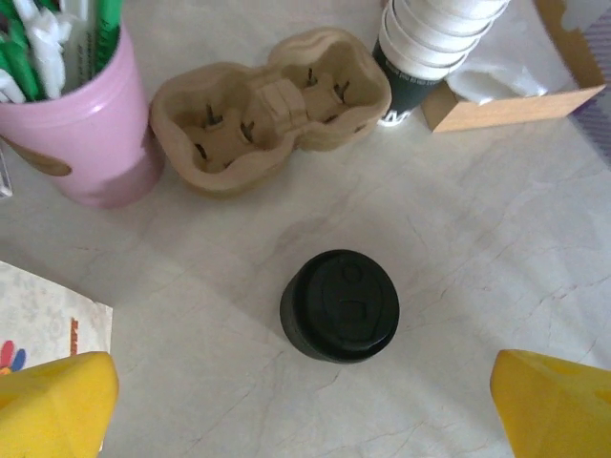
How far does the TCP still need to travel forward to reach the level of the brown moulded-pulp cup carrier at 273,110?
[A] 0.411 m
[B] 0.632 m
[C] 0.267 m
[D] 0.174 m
[C]
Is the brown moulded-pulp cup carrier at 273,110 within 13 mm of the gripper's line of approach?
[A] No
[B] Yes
[A]
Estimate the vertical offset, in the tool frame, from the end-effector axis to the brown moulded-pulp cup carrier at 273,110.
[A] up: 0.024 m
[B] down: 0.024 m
[A]
